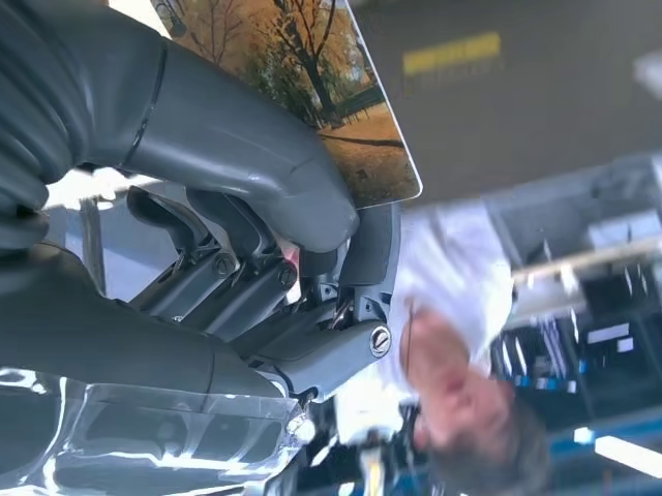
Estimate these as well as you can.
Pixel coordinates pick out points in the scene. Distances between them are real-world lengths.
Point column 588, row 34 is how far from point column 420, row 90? 5.5 in
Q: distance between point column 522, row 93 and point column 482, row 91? 1.2 in
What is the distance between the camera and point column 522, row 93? 12.8 in
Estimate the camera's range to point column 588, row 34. 13.2 in
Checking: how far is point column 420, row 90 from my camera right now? 13.3 in
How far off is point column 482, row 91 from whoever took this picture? 13.0 in
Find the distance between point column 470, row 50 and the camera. 13.6 in
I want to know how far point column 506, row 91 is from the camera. 12.9 in
